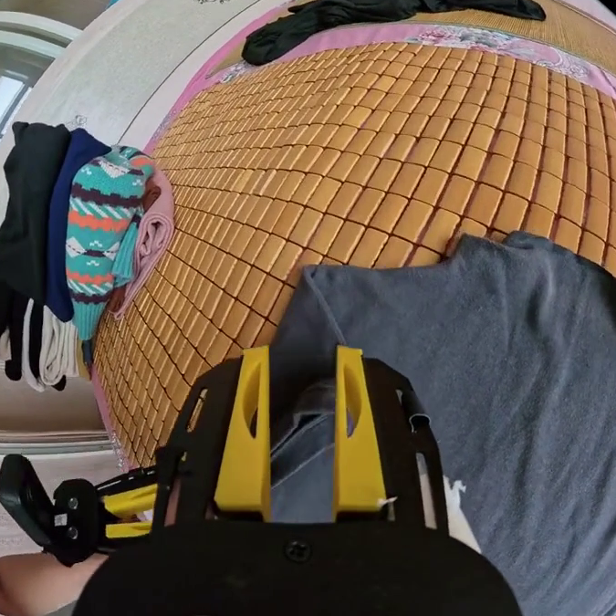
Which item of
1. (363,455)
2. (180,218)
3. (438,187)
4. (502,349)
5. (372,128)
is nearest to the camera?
(363,455)

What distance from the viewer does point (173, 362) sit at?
1.057ft

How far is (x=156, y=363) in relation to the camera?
0.343 metres

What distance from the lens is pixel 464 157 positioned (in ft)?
0.652

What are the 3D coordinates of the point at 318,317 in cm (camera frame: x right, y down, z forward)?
(0.9, 0.8, 22.3)

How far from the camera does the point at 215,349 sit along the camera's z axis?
0.283m

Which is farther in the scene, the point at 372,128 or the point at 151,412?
the point at 151,412

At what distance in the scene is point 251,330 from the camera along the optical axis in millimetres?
264

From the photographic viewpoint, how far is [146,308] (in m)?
0.398

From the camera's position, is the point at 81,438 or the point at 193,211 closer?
the point at 193,211

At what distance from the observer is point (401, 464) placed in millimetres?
61

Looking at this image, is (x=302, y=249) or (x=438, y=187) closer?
(x=438, y=187)

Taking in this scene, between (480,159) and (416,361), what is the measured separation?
200 millimetres

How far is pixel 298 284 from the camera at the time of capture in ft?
0.785

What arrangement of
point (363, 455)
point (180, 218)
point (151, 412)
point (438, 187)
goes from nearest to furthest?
1. point (363, 455)
2. point (438, 187)
3. point (151, 412)
4. point (180, 218)

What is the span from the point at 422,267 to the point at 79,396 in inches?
92.61

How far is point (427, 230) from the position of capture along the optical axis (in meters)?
0.202

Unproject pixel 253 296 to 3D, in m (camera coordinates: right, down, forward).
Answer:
(-0.059, -0.013, 0.273)

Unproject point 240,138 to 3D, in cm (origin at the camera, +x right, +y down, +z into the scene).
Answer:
(-11.1, -29.7, 38.8)

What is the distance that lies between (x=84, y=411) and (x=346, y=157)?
7.461 ft

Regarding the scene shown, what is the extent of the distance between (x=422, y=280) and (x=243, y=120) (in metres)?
0.450

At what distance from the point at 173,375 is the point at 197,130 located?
0.566 m

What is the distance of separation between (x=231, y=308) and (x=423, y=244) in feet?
0.690
